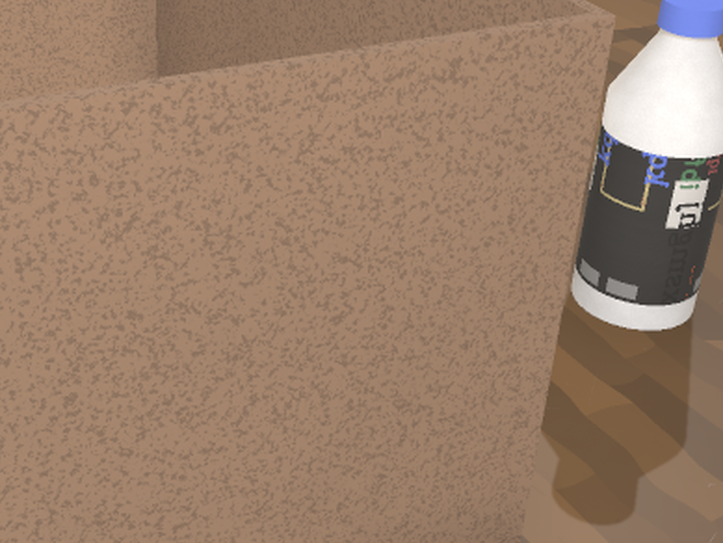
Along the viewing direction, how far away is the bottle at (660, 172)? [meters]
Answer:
0.576
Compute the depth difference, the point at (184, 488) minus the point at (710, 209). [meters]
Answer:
-0.214
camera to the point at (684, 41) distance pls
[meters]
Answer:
0.561
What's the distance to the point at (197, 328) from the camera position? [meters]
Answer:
0.351
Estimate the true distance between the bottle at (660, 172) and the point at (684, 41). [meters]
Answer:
0.061
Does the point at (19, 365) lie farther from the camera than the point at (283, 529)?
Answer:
No.
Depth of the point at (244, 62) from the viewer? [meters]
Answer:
0.619
